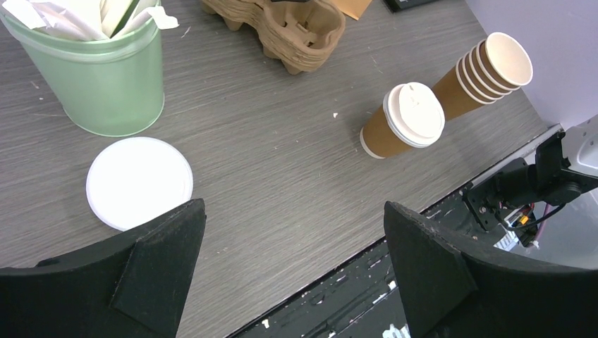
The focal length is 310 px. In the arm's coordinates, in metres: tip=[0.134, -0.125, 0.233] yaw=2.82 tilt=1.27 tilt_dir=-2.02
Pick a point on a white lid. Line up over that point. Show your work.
White lid: pixel (139, 176)
Where the gripper would land: (224, 255)
Error right in the image ≈ -0.093 m
Error up in the image ≈ 0.063 m
Image right, in the arm's axes = (cos(yaw), sin(yaw)) = (cos(2.82), sin(2.82)) = (-0.949, 0.316)
Image up, in the arm's axes = (-sin(yaw), cos(yaw)) = (-0.316, -0.949)
Move = error right × image right + error up × image up = -0.093 × (-0.949, 0.316) + 0.063 × (-0.316, -0.949) = (0.068, -0.089) m
New position = tip + move = (0.134, -0.125) + (0.068, -0.089) = (0.202, -0.214) m
Distance to move = √(0.068² + (-0.089)²) = 0.112 m
Lined up before moving (within 0.02 m)? 0.112 ≥ 0.02, so no
